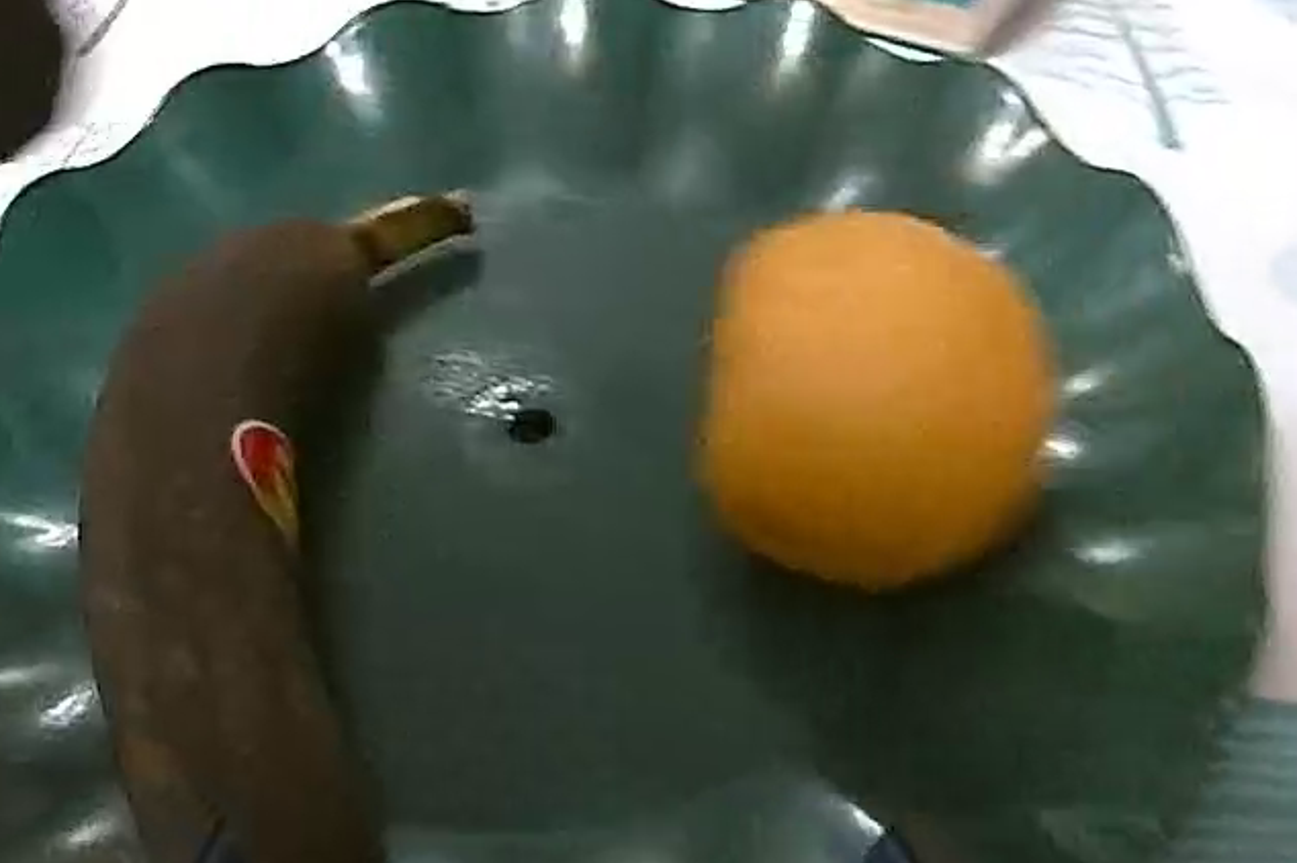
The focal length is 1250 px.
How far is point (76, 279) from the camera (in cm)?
24.1
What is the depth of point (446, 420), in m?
0.218
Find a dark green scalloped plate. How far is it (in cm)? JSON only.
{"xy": [635, 747], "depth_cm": 17.6}
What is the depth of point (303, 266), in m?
0.216
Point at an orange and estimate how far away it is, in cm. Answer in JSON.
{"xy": [874, 424], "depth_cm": 16.1}
